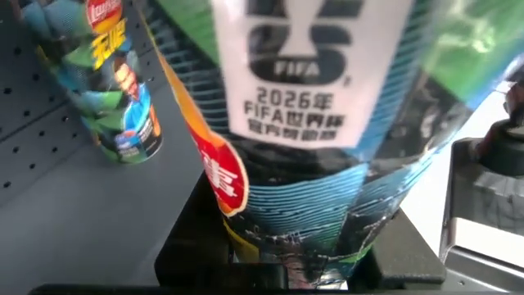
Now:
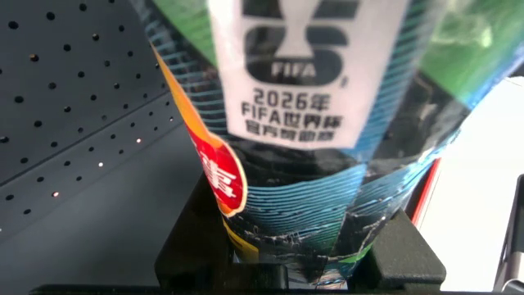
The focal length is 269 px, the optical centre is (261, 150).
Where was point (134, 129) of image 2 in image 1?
[21, 154]
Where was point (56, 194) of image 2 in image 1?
out of view
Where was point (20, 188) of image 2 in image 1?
out of view
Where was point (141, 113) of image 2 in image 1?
[26, 135]
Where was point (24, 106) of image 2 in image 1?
out of view
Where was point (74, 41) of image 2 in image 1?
out of view
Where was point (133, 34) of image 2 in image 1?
out of view
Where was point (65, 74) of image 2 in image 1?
out of view
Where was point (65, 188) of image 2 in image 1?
out of view
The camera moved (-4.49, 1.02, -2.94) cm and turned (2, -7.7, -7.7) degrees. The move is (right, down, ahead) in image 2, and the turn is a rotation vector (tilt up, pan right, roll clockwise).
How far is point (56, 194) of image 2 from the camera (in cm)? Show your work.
In image 1: out of view, so can't triangulate
Depth ≈ 26.8 cm
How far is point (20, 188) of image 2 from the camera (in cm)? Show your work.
In image 1: out of view, so can't triangulate
Depth ≈ 23.9 cm
